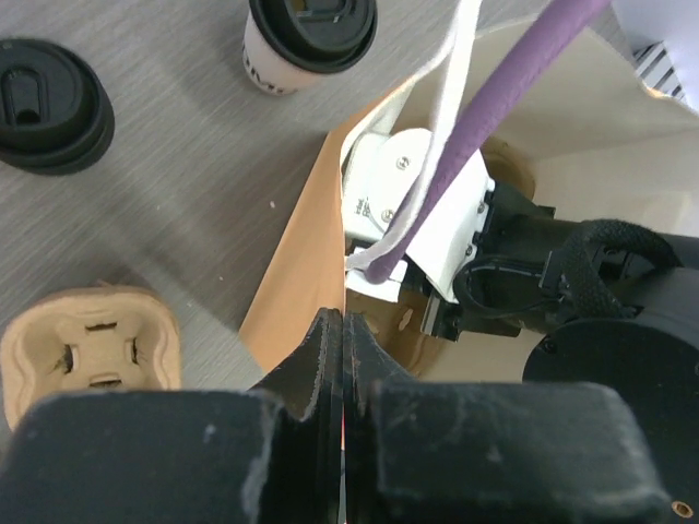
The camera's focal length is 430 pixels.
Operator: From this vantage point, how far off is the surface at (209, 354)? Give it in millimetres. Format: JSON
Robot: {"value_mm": 380}
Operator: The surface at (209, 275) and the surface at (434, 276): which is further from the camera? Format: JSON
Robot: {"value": "surface at (209, 275)"}
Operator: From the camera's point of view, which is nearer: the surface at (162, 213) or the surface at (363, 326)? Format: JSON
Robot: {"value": "surface at (363, 326)"}
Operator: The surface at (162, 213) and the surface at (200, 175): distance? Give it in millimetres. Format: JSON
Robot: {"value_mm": 45}
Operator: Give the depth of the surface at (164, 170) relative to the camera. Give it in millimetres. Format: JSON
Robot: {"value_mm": 353}
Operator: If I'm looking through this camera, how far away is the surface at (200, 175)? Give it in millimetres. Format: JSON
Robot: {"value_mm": 365}
